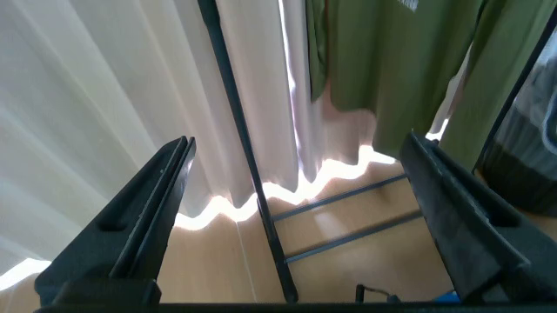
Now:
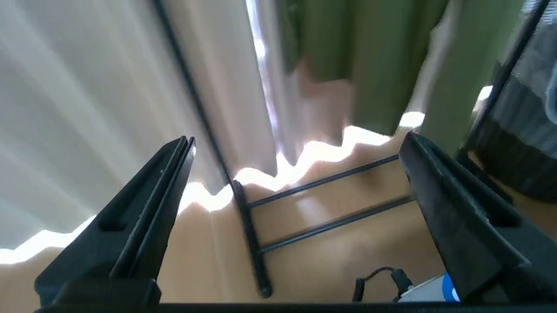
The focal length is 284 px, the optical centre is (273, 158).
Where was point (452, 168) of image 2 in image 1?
on the gripper
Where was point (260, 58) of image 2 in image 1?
[291, 91]
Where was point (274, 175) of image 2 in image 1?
[294, 190]
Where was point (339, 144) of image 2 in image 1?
[355, 163]
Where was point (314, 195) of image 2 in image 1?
[331, 210]
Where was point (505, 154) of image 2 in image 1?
[507, 174]
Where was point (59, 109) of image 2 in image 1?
[112, 134]
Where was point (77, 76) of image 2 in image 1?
[135, 108]
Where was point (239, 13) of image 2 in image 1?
[276, 54]
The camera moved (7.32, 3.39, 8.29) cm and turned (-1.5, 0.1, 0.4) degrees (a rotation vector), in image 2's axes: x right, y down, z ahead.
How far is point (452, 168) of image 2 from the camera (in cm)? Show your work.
Same point in image 1: it moves with the camera, so can't triangulate
Depth ~ 12.0 cm
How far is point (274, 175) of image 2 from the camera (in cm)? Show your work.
Same point in image 1: (294, 190)
Lens distortion: small
With the camera's turn undone = (294, 190) rotated by (1.5, -0.1, -0.4) degrees = (294, 182)
Disparity in x = 294 - 274 = 20 px
Pixels from centre = 294 - 273 = 21 px
Depth = (focal length * move right - pixels from centre * move ahead) / disparity = (284 * 7.32 - 21 * 8.29) / 20 = (2078.88 - 174.09) / 20 = 1904.79 / 20 = 95.2 cm
